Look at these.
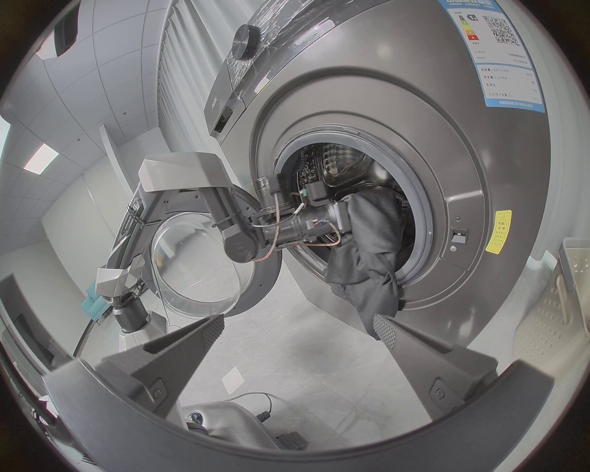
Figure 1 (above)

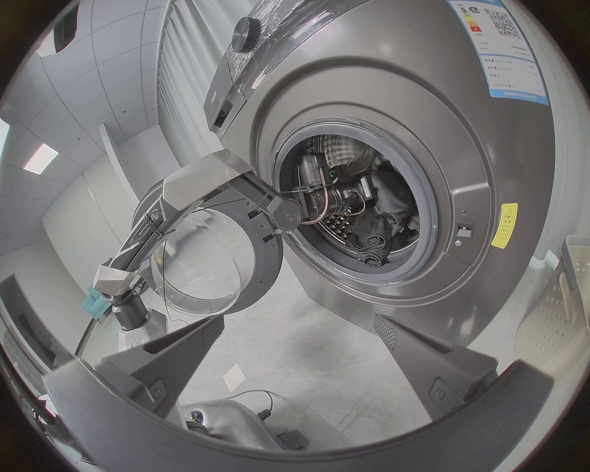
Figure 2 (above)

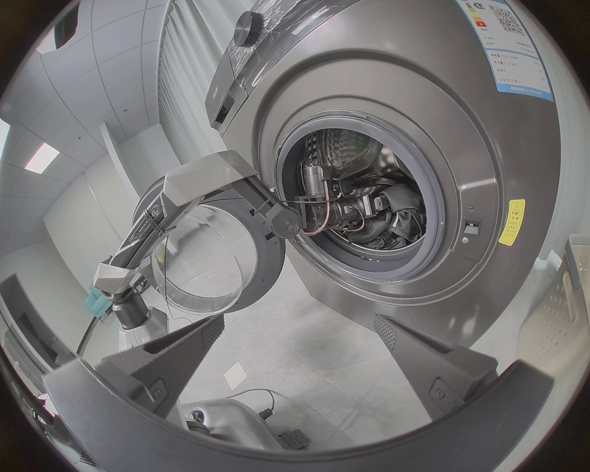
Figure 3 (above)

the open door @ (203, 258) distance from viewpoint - 40.2 cm
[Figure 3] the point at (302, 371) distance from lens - 44.7 cm
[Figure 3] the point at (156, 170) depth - 264.6 cm
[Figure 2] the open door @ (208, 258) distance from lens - 40.7 cm
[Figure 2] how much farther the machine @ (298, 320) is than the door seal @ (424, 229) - 48.0 cm
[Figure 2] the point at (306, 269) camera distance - 51.7 cm
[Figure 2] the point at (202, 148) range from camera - 163.0 cm
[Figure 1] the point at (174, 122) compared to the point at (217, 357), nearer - the point at (217, 357)
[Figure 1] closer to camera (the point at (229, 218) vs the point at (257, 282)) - the point at (229, 218)
